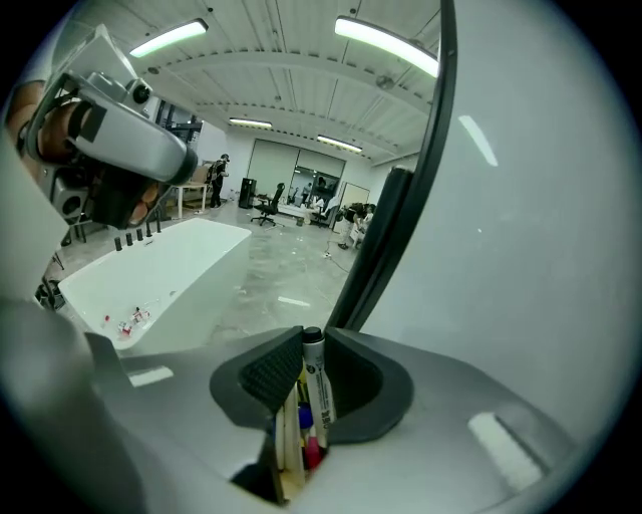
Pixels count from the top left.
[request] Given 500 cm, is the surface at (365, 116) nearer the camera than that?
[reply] Yes
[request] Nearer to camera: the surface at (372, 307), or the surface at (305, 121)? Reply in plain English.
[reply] the surface at (372, 307)
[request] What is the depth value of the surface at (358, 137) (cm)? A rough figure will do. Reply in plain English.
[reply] It's 311 cm away.
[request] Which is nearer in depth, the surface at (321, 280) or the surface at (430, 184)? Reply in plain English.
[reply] The surface at (430, 184), I think.
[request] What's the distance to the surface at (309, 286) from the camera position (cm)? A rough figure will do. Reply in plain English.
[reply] About 200 cm.
